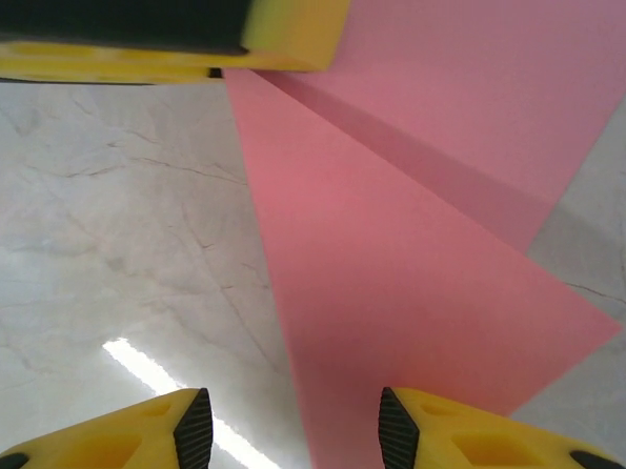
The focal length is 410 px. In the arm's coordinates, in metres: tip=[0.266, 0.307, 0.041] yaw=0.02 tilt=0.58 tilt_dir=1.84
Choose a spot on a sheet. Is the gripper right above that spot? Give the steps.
Sheet: pixel (399, 296)
Going straight down, the gripper lands at: (312, 380)
Error right in the image: about 0.027 m
Error up in the image: about 0.025 m
Image right, in the arm's axes = (cos(yaw), sin(yaw)) = (cos(0.02), sin(0.02)) = (1.000, 0.020)
Image up, in the arm's axes = (-sin(yaw), cos(yaw)) = (-0.020, 1.000)
Move = error right * image right + error up * image up = 0.027 * (1.000, 0.020) + 0.025 * (-0.020, 1.000) = (0.026, 0.026) m
New position = tip + move = (0.266, 0.307) + (0.026, 0.026) = (0.292, 0.333) m
Distance to move = sqrt(0.026^2 + 0.026^2) = 0.037 m
Lined up (within 0.02 m)? 0.037 >= 0.02, so no
